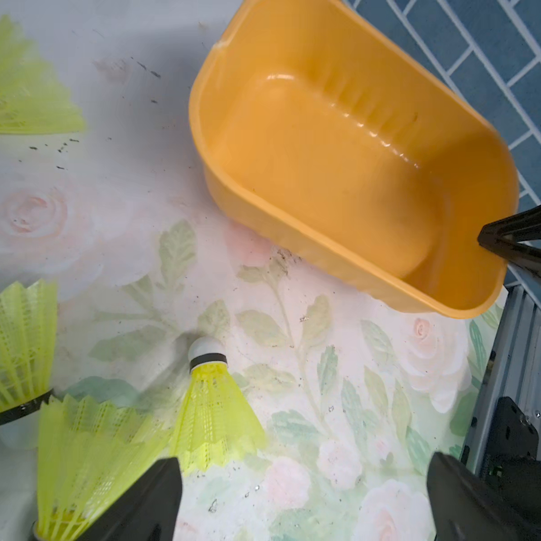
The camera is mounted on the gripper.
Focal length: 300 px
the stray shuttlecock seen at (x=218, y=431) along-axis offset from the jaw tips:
3.0 inches
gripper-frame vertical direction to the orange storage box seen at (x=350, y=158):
up
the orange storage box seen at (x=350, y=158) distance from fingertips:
9.7 inches
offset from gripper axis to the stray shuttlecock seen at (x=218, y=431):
left 2.2 inches, down 3.3 inches
